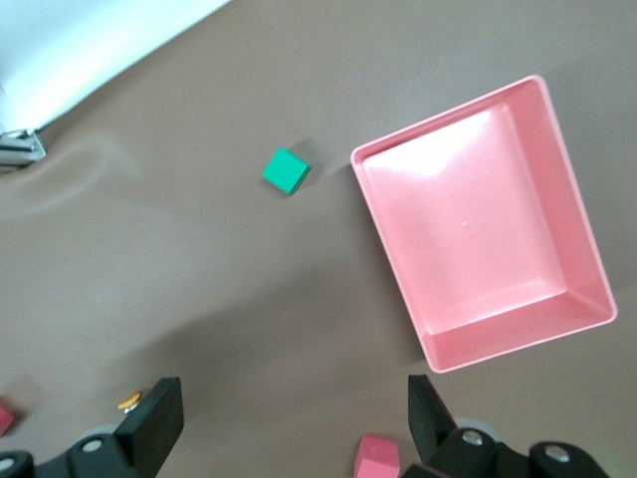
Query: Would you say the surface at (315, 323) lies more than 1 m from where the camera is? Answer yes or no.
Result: No
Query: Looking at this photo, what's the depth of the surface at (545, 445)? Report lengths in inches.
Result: 3.9 in
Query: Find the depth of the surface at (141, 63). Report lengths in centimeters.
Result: 59.7 cm
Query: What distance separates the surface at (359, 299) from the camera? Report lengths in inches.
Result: 24.4 in
